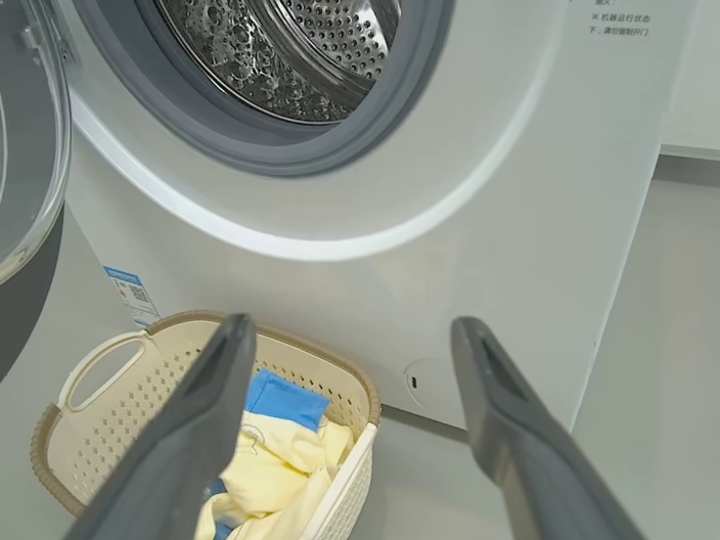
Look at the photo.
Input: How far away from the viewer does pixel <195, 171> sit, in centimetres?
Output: About 44.2 cm from the camera.
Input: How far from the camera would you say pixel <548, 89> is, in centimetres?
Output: Its depth is about 27.1 cm.
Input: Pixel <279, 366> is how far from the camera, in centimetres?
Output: Pixel <279, 366> sits about 49.0 cm away.
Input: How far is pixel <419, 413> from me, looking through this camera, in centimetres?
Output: Approximately 50.8 cm.
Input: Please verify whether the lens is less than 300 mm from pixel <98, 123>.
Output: No.
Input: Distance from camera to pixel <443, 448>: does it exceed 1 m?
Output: No.
